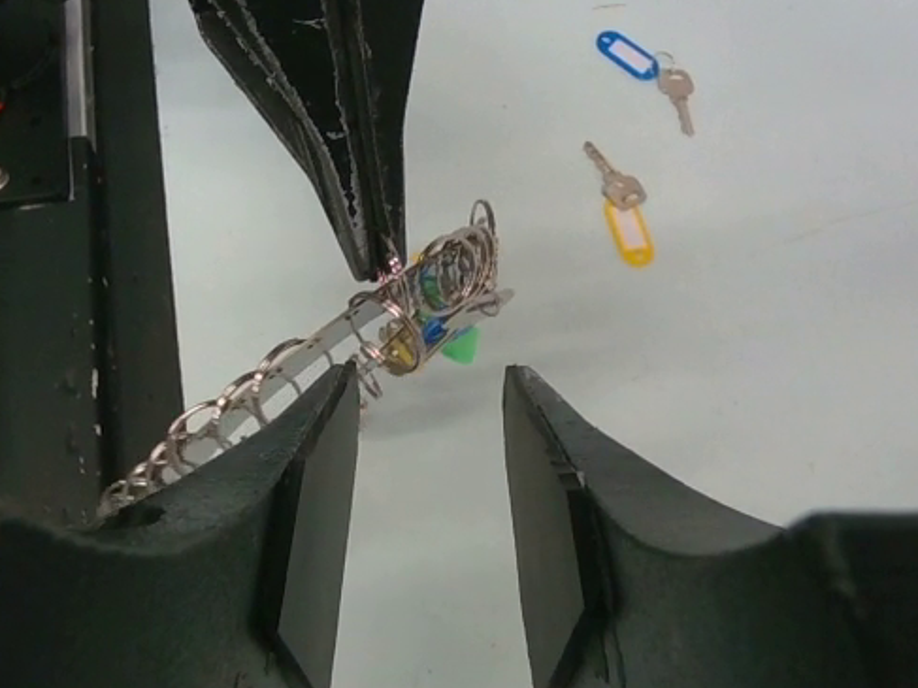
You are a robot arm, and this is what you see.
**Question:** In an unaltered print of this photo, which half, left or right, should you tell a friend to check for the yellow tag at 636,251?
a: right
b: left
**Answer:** a

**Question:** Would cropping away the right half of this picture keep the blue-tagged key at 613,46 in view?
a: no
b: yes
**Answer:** a

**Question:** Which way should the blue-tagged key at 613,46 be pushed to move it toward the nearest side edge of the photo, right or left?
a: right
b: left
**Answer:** a

